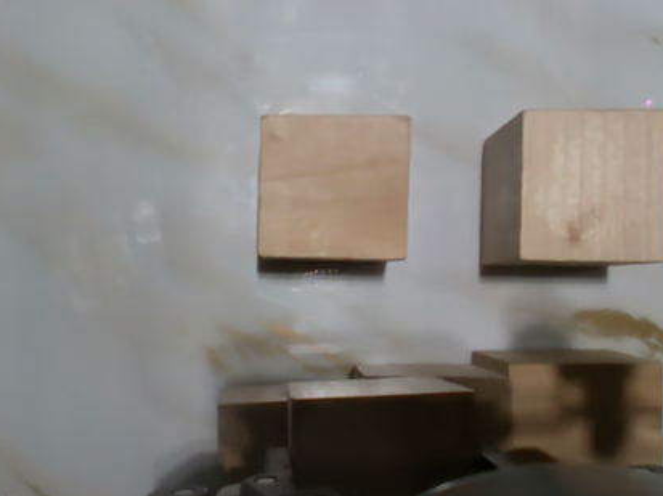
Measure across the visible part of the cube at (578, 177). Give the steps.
Real size ~ 5.0 cm
Edges: (578, 109), (578, 264)
Size in the image = 264 - 109 = 155 px
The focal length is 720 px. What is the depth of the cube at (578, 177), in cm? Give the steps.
Distance from the camera = focal length * real size / size in the image = 720 * 5.0 / 155 = 23.2 cm
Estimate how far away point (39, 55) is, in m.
0.294
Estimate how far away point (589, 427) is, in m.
0.241
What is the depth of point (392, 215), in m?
0.240
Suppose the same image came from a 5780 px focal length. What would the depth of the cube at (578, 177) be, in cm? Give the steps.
Distance from the camera = focal length * real size / size in the image = 5780 * 5.0 / 155 = 186.5 cm
